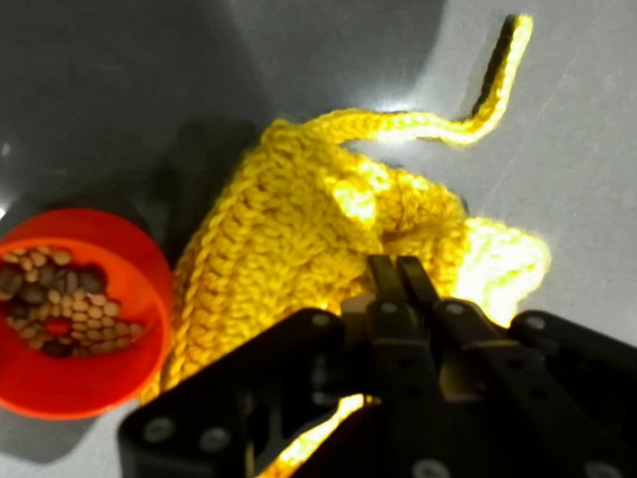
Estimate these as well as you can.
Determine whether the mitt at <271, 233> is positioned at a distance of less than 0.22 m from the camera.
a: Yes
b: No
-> a
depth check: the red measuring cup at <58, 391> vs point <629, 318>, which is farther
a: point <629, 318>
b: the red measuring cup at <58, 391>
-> a
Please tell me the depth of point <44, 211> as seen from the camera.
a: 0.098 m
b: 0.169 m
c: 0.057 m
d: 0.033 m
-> b
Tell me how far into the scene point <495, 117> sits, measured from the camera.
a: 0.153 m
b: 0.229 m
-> b
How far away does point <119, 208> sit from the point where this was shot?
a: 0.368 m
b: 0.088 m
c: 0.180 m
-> c
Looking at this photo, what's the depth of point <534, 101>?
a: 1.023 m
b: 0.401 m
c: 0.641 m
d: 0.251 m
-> d
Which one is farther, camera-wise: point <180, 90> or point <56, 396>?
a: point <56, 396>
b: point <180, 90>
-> b
